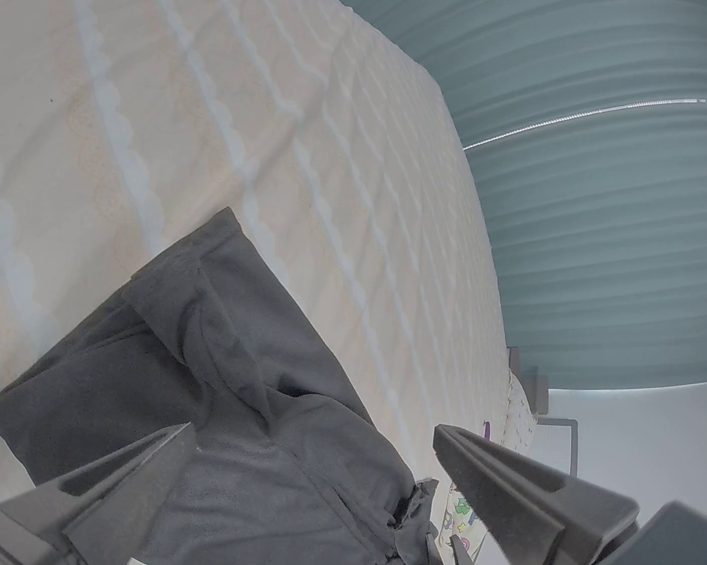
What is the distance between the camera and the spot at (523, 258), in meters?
1.444 m, roughly.
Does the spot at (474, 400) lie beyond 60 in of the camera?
no
